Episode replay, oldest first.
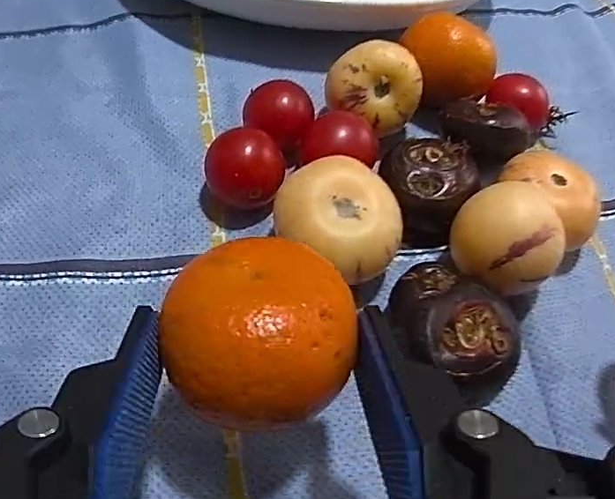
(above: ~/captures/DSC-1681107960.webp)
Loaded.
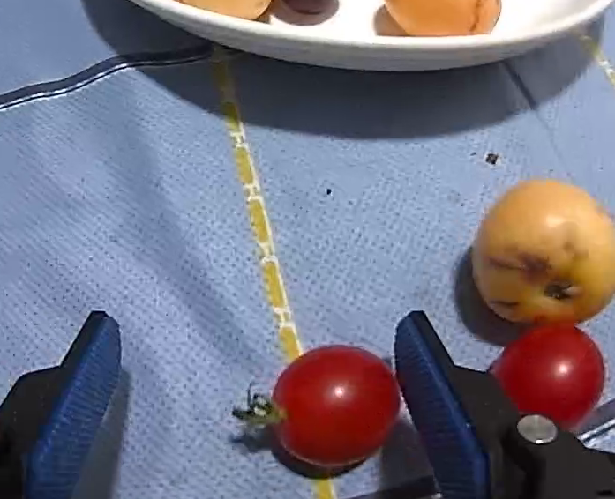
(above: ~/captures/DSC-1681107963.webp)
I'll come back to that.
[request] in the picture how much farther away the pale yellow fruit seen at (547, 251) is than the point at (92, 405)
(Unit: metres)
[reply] Approximately 0.025 meters.
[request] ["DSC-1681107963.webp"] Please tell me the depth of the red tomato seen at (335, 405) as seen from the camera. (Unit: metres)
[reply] Approximately 0.116 meters.
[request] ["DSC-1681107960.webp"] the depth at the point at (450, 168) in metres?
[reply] Approximately 0.198 meters.
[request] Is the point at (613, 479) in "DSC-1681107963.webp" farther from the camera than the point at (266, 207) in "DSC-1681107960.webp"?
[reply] No.
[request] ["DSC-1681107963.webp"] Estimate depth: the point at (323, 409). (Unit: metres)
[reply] Approximately 0.116 meters.
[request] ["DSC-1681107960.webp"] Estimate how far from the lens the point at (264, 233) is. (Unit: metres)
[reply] Approximately 0.199 meters.
